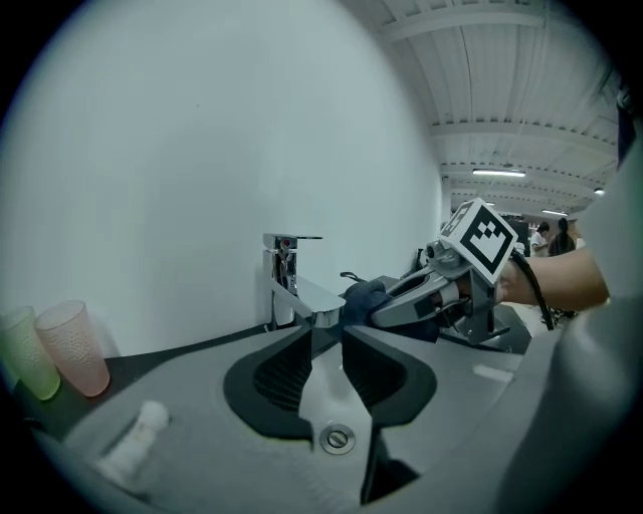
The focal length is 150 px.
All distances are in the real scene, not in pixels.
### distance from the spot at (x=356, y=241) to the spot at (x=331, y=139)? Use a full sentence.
The Euclidean distance from the spot at (x=356, y=241) to the spot at (x=331, y=139) measures 30.7cm.

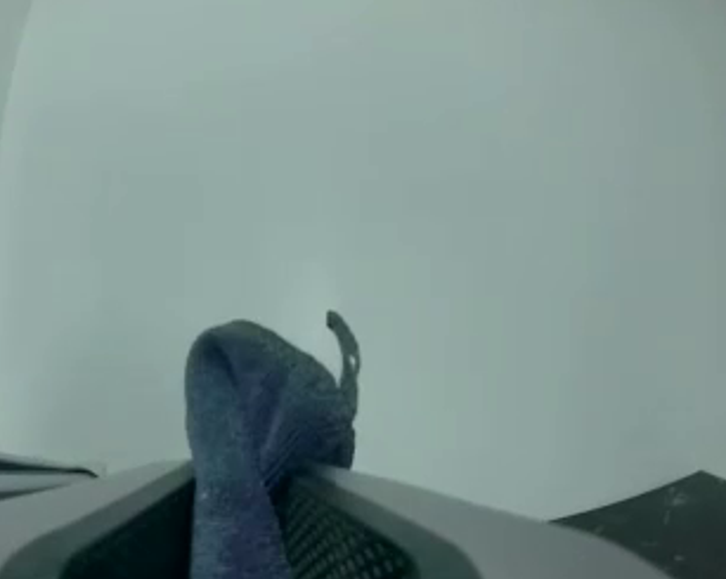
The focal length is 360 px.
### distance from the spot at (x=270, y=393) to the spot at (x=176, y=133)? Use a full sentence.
The Euclidean distance from the spot at (x=270, y=393) to the spot at (x=176, y=133) measures 48.0cm.

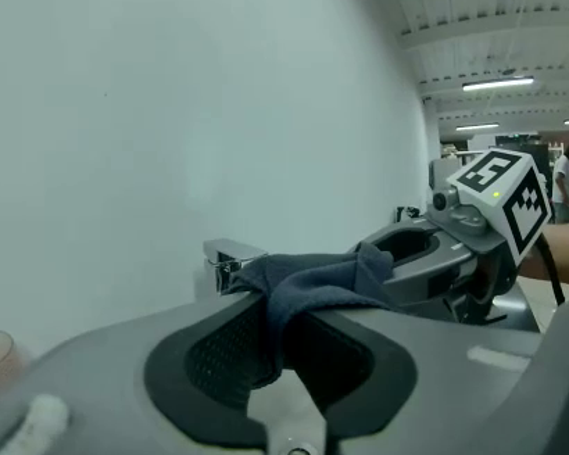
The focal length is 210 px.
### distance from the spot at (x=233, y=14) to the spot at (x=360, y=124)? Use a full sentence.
The Euclidean distance from the spot at (x=233, y=14) to the spot at (x=360, y=124) measures 63.8cm.

